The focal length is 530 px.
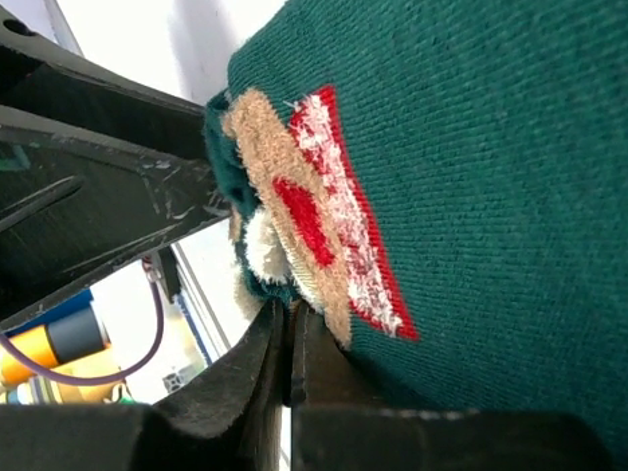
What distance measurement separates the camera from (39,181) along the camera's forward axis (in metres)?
0.127

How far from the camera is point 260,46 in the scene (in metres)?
0.096

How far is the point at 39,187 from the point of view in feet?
0.420

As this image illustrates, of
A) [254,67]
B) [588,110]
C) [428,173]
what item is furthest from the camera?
[254,67]

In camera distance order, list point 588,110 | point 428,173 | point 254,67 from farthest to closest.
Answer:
point 254,67 → point 428,173 → point 588,110

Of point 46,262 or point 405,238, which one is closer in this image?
point 405,238

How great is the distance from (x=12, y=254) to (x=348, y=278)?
3.88 inches

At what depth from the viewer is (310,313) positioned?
124mm

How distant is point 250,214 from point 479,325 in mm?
65

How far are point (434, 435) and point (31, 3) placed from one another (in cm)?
69.8

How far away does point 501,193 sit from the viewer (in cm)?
5.9

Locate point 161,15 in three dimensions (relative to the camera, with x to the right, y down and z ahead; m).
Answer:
(-0.055, -0.080, 0.192)

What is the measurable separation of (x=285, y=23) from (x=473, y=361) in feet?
0.197

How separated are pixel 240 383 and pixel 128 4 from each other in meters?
0.212

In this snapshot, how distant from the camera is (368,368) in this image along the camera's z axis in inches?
4.00

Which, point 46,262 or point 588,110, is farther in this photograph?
point 46,262

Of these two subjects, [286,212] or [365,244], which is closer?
[365,244]

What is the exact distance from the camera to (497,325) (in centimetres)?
6.6

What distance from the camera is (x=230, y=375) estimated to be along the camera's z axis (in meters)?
0.088

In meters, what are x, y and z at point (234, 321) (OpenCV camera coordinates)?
(-0.042, 0.045, 0.276)

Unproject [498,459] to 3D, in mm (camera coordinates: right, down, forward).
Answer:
(11, 14, 32)

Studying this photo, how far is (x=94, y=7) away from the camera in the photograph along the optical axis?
0.320 m
